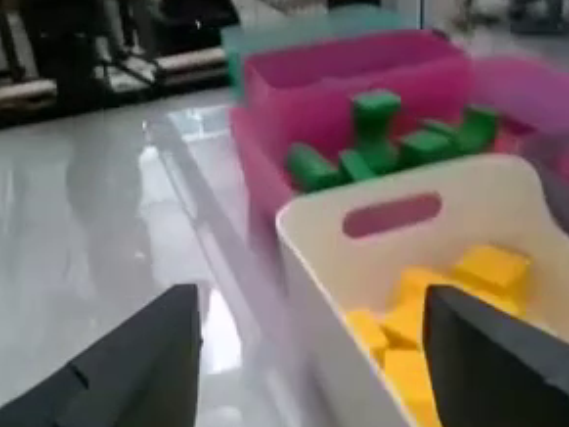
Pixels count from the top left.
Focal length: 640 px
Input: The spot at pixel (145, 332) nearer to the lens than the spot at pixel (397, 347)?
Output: Yes
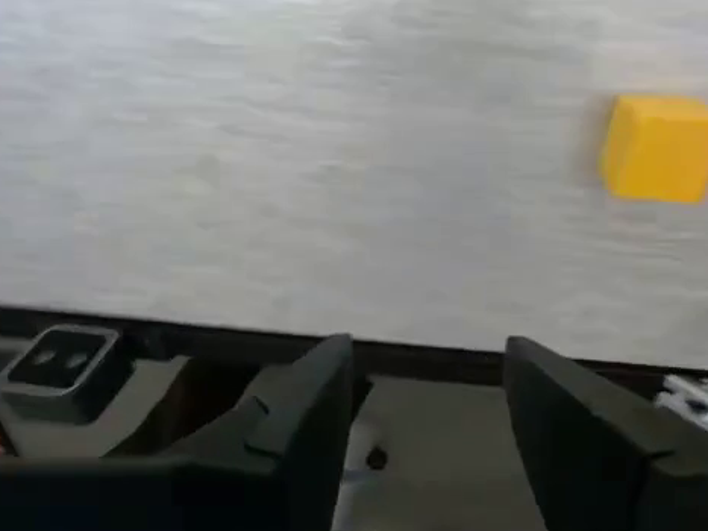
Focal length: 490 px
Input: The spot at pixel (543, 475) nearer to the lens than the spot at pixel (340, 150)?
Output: Yes
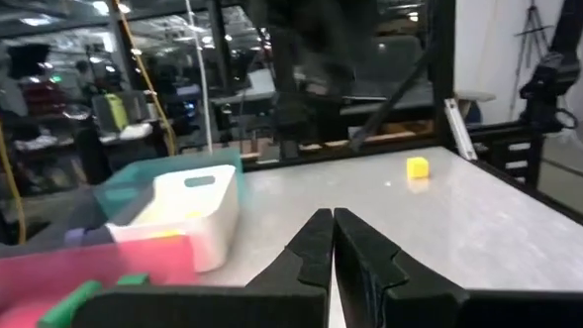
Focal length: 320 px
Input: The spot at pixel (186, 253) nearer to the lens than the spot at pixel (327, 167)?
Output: Yes
